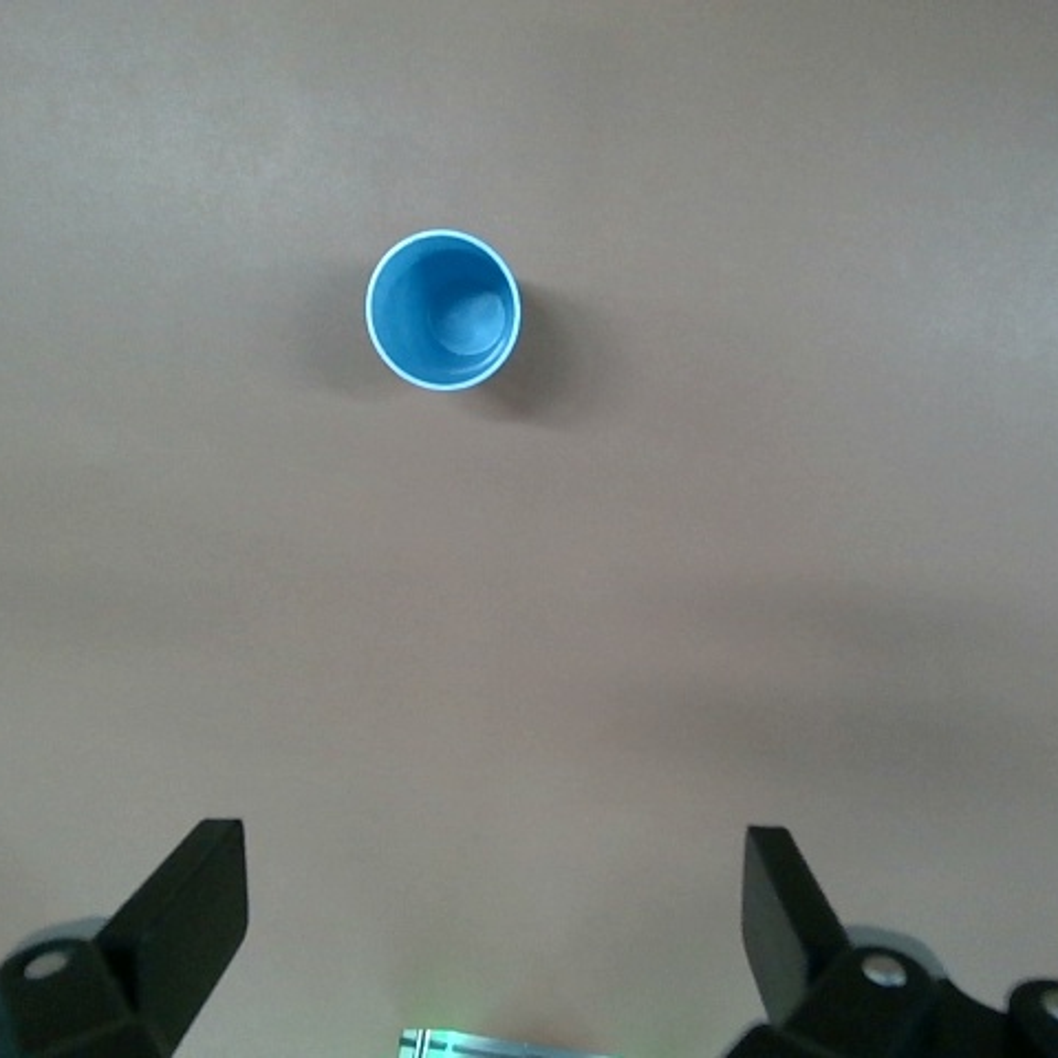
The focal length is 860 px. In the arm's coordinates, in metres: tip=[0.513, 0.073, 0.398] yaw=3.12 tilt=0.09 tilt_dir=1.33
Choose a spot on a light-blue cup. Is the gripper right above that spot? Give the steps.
Light-blue cup: pixel (444, 296)
Where the gripper would land: (547, 501)
Offset right in the picture ≈ -0.062 m
Offset up in the picture ≈ 0.130 m
Picture right, in the arm's axes = (cos(yaw), sin(yaw)) = (cos(3.12), sin(3.12)) = (-1.000, 0.022)
Picture up, in the arm's axes = (-sin(yaw), cos(yaw)) = (-0.022, -1.000)
Move = offset right · picture right + offset up · picture up = -0.062 · (-1.000, 0.022) + 0.130 · (-0.022, -1.000) = (0.059, -0.131) m
New position = tip + move = (0.513, 0.073) + (0.059, -0.131) = (0.572, -0.058) m
Length of the move = √(0.059² + (-0.131)²) = 0.144 m
Lined up (within 0.02 m)? 0.144 ≥ 0.02, so no
